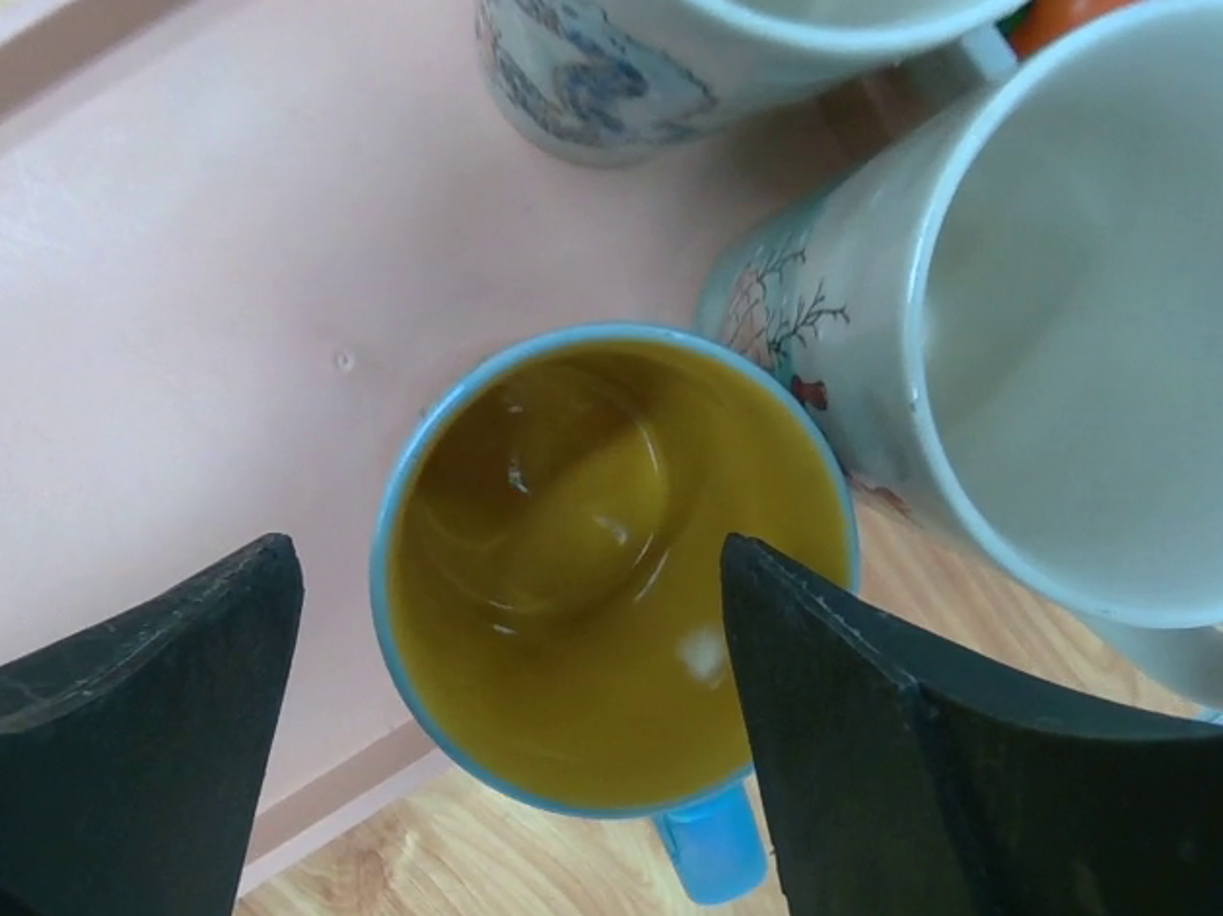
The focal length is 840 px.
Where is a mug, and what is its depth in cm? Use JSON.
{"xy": [617, 446], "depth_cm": 24.4}
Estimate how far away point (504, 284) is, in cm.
24.7
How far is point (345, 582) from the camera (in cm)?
25.5
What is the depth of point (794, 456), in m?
0.159
